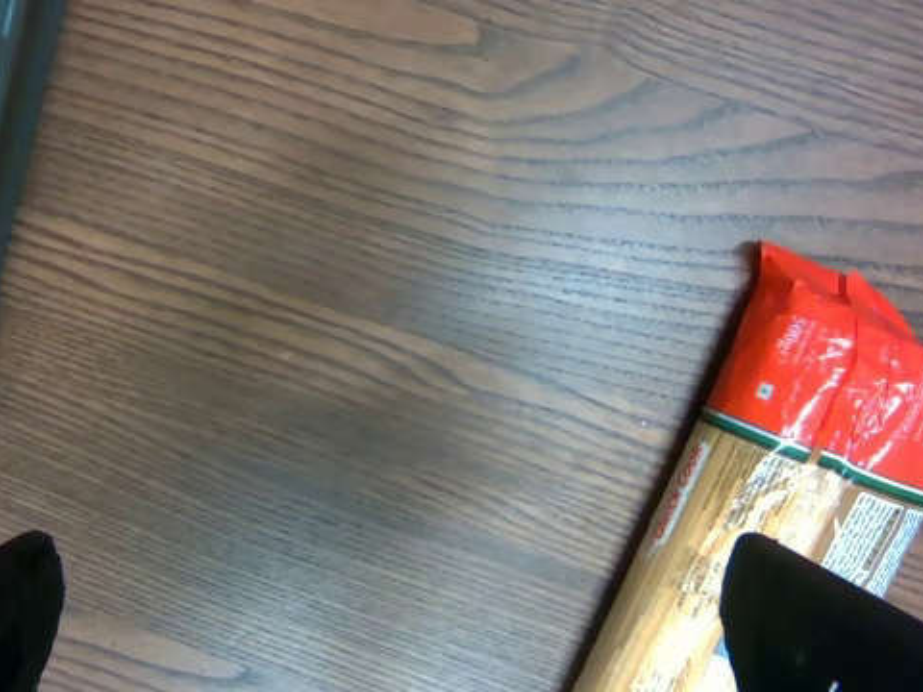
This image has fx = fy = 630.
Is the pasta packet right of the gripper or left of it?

Right.

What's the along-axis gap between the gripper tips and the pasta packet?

4.2in.

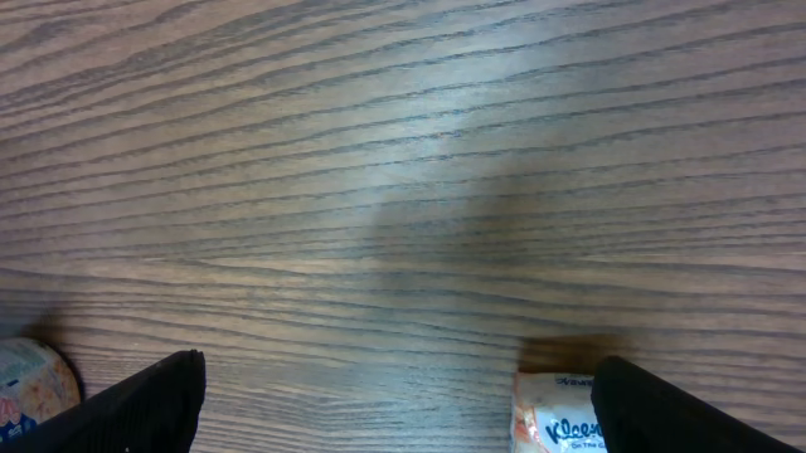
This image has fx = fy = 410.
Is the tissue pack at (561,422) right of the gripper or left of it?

Right.

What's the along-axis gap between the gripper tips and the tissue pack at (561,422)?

1.4in.

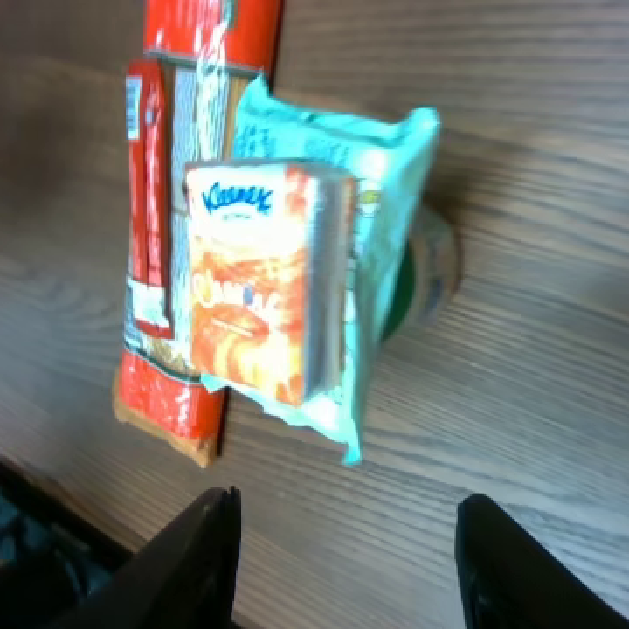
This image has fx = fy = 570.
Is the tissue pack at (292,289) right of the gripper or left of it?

Left.

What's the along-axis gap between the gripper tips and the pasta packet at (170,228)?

9.7in.

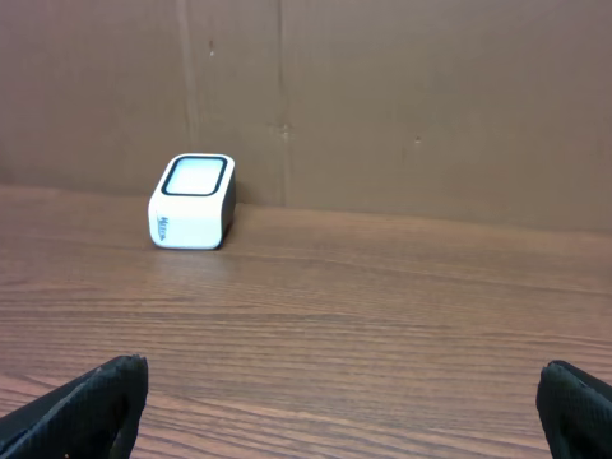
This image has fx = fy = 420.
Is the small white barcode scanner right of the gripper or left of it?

Left.

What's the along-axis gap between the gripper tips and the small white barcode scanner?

15.5in.

